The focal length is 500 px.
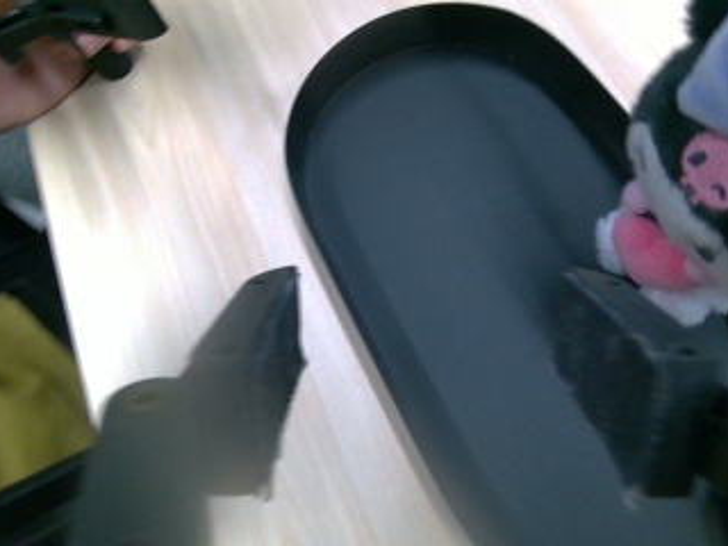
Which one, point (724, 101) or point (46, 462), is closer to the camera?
point (724, 101)

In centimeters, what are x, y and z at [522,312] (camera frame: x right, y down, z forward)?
(7.4, 1.8, 22.7)

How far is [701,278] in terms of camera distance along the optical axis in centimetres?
15.0

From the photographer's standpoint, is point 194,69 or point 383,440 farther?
point 194,69

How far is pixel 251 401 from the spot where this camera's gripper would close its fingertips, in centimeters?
5.1

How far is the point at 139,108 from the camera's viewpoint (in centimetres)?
30.0

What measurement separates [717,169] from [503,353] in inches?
4.80

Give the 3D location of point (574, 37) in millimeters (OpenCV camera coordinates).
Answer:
(120, -135, 275)

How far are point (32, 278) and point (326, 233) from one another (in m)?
0.253

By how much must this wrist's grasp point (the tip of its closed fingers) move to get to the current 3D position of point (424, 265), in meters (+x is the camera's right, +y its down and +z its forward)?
(0.016, -0.010, 0.130)

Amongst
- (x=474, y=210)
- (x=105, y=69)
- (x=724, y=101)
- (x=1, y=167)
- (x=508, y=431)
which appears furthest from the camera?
(x=1, y=167)

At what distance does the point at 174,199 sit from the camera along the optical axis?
27.7 centimetres

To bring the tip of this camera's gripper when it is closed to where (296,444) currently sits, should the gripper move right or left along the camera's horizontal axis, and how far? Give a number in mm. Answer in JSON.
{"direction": "left", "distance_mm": 44}

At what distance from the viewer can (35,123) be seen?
1.013 feet

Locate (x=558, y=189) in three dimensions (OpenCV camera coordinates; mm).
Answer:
(97, -41, 242)

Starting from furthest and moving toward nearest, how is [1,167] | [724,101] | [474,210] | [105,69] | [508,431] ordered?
[1,167], [105,69], [474,210], [508,431], [724,101]

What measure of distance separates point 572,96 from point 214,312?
212mm

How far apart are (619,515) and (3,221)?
0.542m

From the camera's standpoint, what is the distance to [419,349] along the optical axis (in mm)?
230

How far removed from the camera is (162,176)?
0.283m

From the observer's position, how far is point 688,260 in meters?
0.150

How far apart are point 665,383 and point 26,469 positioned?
1.047 feet

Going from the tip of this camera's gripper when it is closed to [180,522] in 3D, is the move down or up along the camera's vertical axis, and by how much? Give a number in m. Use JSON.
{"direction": "down", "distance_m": 0.019}

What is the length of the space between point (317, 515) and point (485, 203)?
0.544ft

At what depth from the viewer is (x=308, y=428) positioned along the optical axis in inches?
9.01

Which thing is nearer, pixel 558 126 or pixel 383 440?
pixel 383 440

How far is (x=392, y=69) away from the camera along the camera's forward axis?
280 millimetres
